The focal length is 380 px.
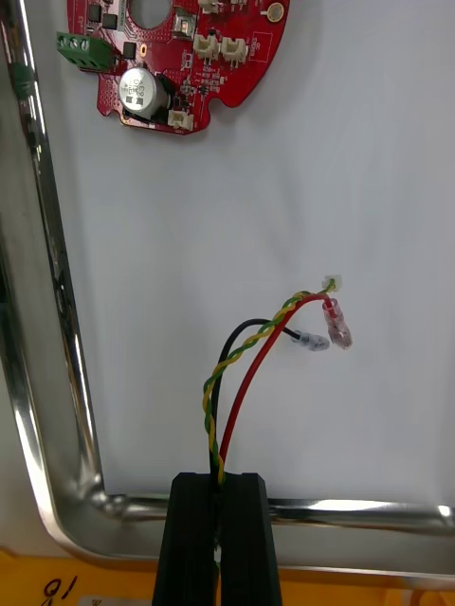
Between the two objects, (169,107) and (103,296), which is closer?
(169,107)

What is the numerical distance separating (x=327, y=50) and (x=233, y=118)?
0.045 meters

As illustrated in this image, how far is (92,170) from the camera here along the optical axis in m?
0.170

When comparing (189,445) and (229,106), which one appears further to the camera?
(189,445)

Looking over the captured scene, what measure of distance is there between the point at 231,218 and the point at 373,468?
0.503ft

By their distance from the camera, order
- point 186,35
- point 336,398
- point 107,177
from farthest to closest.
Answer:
point 336,398, point 107,177, point 186,35

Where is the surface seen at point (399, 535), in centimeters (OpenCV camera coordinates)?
(9.7, 12.6, 20.0)

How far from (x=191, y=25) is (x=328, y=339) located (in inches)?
5.70

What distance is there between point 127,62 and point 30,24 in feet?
0.151

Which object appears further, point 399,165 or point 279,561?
point 279,561

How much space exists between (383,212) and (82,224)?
0.138 meters

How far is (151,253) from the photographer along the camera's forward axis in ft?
0.585

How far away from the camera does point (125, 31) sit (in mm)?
148

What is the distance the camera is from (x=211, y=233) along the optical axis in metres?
0.173

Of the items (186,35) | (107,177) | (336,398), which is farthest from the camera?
(336,398)

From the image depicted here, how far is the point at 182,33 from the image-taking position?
5.53 inches

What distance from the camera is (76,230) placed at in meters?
0.179

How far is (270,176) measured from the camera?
0.163m

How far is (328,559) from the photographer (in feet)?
0.629

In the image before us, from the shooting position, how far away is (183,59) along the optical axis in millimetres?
144

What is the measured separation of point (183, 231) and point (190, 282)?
0.080ft

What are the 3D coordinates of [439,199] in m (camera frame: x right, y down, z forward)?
(0.095, -0.045, 0.159)

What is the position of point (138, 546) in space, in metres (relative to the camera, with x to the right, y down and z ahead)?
(-0.044, 0.134, 0.203)
